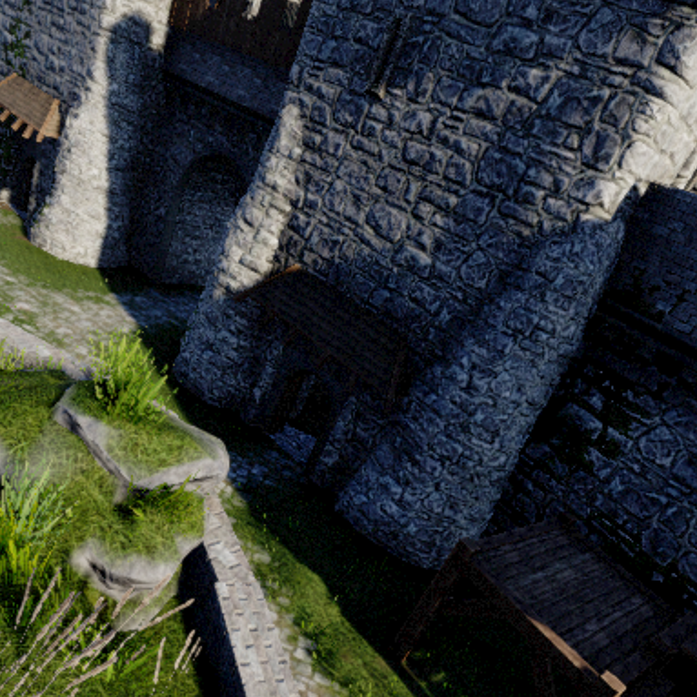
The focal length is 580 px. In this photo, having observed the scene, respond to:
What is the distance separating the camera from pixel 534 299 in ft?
43.6

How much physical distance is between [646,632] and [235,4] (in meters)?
23.0

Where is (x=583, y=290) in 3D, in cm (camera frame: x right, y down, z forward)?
(487, -112, 1307)

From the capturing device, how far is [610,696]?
27.8ft

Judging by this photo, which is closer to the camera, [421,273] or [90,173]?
[421,273]

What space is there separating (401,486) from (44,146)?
22522mm

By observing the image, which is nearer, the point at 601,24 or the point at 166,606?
the point at 166,606

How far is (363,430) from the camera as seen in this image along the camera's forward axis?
16.3m

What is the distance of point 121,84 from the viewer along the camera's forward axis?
2403cm

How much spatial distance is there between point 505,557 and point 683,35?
10.1 meters

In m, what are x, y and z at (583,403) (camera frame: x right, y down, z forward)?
(5.64, 1.44, 14.73)

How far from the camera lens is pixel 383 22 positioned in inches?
618

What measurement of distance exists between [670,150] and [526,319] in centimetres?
447

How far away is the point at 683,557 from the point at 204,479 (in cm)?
1128

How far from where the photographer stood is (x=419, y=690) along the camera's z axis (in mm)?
10885

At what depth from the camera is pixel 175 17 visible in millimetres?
24256

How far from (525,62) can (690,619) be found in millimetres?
11695

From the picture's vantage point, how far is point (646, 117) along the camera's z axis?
40.5 feet

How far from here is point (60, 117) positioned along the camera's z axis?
2507 cm

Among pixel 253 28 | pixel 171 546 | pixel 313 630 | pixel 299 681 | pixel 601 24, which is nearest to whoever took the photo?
pixel 171 546

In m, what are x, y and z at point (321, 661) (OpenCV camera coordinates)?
(-0.55, 6.25, 10.89)

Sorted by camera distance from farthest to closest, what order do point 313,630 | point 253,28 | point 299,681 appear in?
point 253,28
point 313,630
point 299,681
